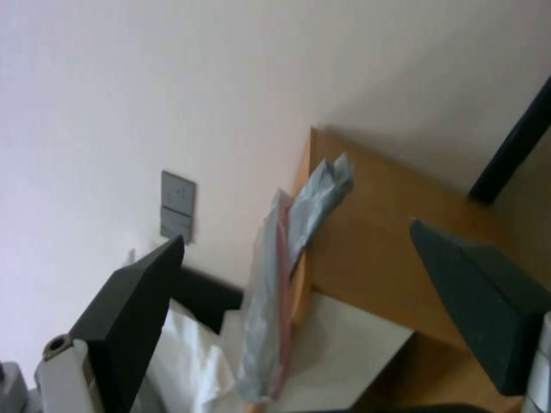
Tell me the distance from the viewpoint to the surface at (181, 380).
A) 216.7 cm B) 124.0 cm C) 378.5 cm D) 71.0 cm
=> D)
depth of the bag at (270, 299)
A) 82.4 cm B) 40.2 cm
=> B)
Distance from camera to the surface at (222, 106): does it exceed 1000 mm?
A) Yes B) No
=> B)
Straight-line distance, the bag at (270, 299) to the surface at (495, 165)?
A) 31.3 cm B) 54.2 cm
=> B)
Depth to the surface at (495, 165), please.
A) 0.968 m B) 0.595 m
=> B)
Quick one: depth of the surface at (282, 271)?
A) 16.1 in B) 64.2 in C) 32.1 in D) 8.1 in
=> A)
